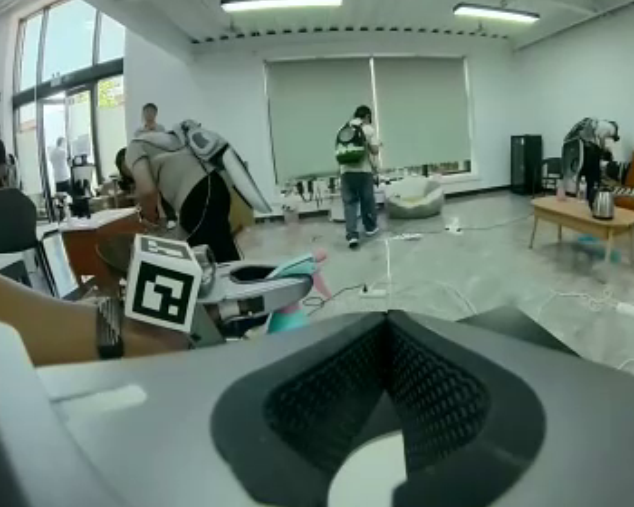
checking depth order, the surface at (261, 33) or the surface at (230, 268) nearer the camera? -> the surface at (230, 268)
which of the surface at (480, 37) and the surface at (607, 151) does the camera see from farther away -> the surface at (480, 37)
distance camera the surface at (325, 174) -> 4.40 metres
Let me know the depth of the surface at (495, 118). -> 3.68 metres
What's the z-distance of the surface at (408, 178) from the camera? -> 3.74 metres
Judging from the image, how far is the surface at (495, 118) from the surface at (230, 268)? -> 5.15 metres
